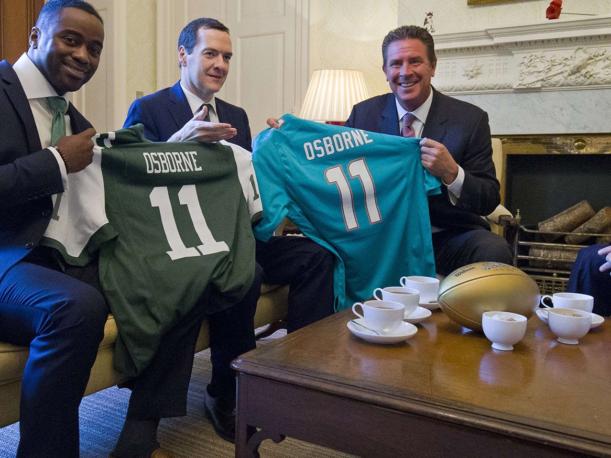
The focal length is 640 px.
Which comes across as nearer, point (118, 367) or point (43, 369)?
point (43, 369)

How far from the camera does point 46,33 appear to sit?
5.60 ft

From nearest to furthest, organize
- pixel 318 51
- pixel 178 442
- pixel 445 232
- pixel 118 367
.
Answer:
pixel 118 367, pixel 178 442, pixel 445 232, pixel 318 51

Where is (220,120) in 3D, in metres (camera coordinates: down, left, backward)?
(-0.44, 0.34, -2.58)

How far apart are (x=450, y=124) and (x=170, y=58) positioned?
3301mm

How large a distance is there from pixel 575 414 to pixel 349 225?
134cm

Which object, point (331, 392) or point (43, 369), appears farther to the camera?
point (43, 369)

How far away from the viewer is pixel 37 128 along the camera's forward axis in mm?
1689

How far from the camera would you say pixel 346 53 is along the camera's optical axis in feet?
14.4

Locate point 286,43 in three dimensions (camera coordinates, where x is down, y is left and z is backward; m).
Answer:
(-1.36, 0.14, -4.64)

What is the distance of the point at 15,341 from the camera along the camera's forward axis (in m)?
1.49

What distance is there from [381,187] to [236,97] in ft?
9.40

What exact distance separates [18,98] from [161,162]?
0.44 metres

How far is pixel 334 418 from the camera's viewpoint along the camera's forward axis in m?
1.12

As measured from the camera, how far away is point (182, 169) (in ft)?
6.50

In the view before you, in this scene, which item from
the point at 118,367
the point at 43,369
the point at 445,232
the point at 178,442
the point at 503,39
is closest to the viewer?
the point at 43,369

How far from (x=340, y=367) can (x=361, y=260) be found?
3.65 ft

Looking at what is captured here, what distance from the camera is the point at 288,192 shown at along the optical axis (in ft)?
7.44

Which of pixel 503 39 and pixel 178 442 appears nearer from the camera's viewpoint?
pixel 178 442

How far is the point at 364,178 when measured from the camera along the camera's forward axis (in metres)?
2.28

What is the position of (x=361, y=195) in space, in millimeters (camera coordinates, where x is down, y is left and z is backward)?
(-120, -201, -2274)

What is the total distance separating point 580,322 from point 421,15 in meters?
3.01

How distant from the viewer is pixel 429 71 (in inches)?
98.1
